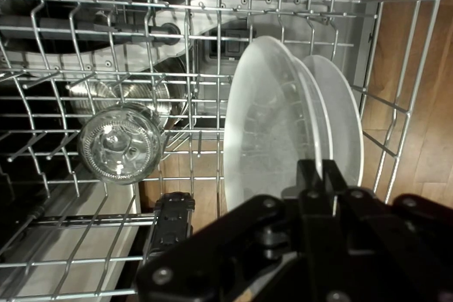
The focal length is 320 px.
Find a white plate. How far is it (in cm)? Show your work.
Position in the image: (345, 121)
Endpoints: (321, 56), (361, 182)
Span in the image = sqrt((361 - 321)^2 + (182 - 56)^2) = 132 px
Actual span ≈ 14.4 cm
Distance = focal length * actual span / span in the image = 320 * 14.4 / 132 = 34.9 cm
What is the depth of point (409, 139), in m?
1.205
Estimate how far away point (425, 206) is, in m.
0.117
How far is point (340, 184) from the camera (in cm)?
14.2
